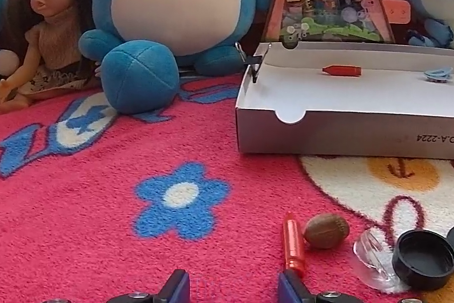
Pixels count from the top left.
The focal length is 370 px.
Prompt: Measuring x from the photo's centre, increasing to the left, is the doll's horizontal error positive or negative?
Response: positive

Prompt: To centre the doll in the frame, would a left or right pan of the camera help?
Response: left

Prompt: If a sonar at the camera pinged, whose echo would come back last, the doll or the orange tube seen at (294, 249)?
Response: the doll

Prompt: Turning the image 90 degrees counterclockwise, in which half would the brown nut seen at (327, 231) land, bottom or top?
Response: top

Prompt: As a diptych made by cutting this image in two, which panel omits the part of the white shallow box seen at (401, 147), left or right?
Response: left

